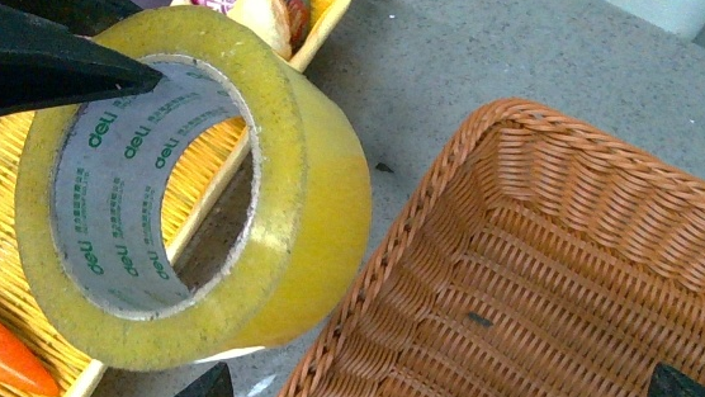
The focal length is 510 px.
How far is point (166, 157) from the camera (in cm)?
19.8
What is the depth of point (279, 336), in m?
0.16
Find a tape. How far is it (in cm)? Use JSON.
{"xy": [263, 270], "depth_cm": 13.3}
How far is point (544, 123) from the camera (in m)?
0.28
